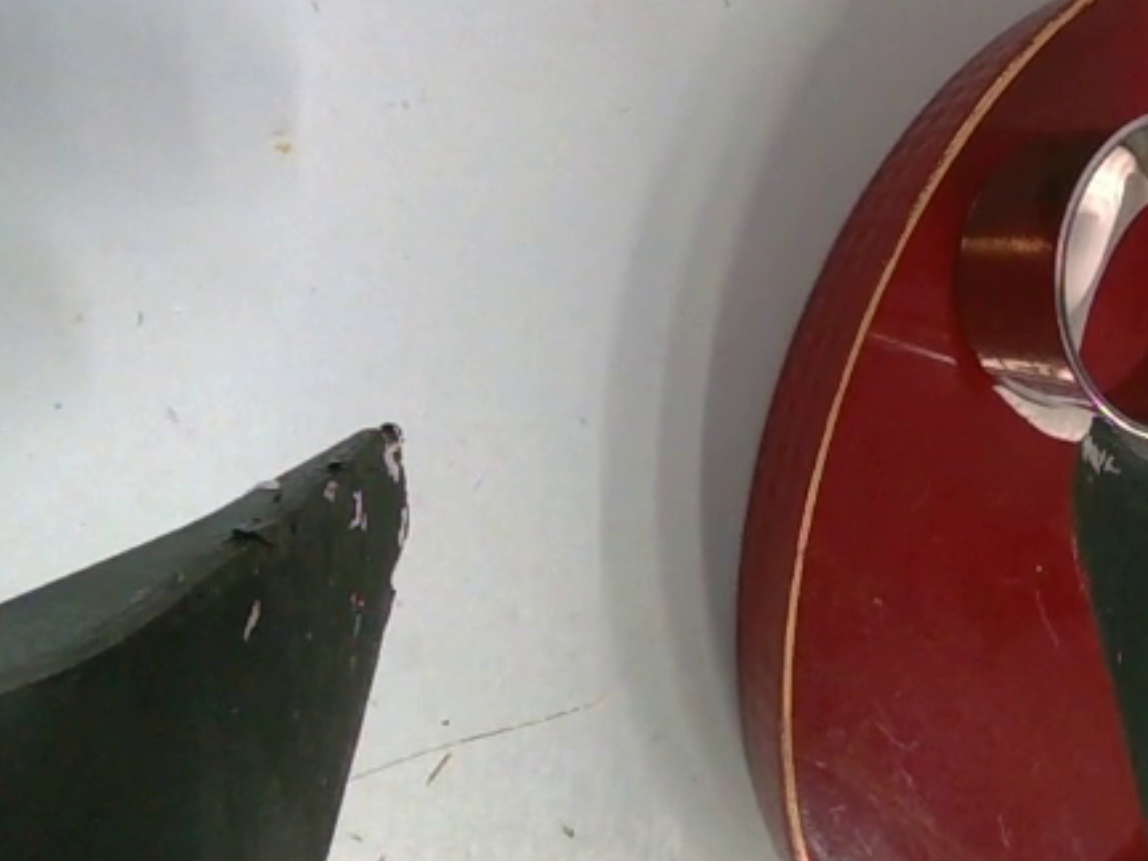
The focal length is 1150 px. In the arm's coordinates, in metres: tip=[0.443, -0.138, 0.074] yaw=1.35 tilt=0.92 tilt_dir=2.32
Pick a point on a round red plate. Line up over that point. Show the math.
Round red plate: at (939, 753)
Where the gripper would land: (520, 374)
Error right in the picture: about 0.109 m
Error up in the picture: about -0.110 m
Picture right, in the arm's axes = (cos(yaw), sin(yaw)) = (cos(1.35), sin(1.35)) = (0.219, 0.976)
Picture up, in the arm's axes = (-sin(yaw), cos(yaw)) = (-0.976, 0.219)
Move = error right * picture right + error up * picture up = 0.109 * (0.219, 0.976) + (-0.110) * (-0.976, 0.219) = (0.131, 0.082) m
New position = tip + move = (0.443, -0.138) + (0.131, 0.082) = (0.574, -0.056) m
Distance to move = sqrt(0.131^2 + 0.082^2) = 0.155 m
Lined up before moving (within 0.02 m)? 0.155 >= 0.02, so no
